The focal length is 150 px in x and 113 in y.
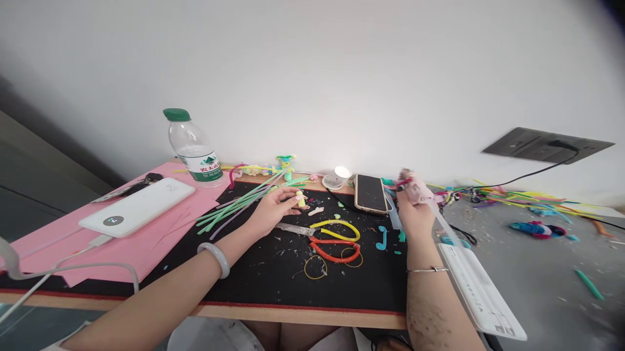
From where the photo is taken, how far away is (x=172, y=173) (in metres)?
0.403

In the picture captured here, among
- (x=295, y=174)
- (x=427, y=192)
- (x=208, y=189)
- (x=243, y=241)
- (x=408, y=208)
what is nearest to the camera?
(x=243, y=241)

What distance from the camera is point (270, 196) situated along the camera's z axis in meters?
0.296

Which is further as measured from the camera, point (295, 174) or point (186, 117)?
point (295, 174)

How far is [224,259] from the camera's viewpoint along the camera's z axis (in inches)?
8.40

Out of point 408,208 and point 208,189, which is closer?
point 408,208

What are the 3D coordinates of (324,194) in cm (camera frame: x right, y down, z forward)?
(3.2, 6.9, 42.3)

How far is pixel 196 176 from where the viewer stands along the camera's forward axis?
34.2 centimetres

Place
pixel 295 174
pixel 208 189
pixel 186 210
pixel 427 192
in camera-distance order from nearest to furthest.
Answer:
pixel 427 192 → pixel 186 210 → pixel 208 189 → pixel 295 174

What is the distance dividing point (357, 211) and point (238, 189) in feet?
1.027

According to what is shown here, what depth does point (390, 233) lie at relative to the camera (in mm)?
350

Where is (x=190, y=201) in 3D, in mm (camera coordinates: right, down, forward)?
(-271, 78, 344)

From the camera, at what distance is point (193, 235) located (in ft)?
0.932

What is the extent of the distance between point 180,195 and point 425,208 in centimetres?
49.2

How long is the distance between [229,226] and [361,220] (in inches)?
11.50

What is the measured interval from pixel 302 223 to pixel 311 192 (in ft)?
0.380

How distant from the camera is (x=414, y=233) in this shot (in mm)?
271

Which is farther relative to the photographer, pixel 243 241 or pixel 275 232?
pixel 275 232

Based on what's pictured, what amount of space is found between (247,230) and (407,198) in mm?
301

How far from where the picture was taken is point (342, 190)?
45.5cm

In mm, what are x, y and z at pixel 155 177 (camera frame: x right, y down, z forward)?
(-374, 6, 366)

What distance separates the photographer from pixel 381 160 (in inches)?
23.13

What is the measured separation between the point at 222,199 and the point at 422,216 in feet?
1.375
